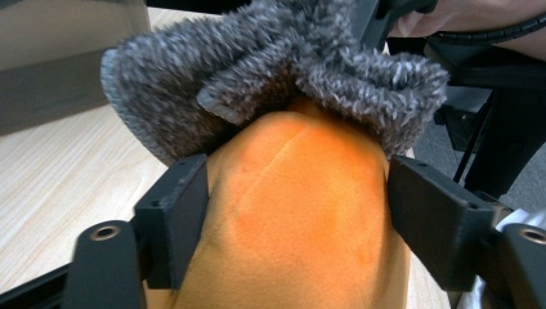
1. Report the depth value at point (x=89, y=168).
231 mm
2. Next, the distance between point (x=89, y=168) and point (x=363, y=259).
234 mm
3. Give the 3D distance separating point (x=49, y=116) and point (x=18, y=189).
81 mm
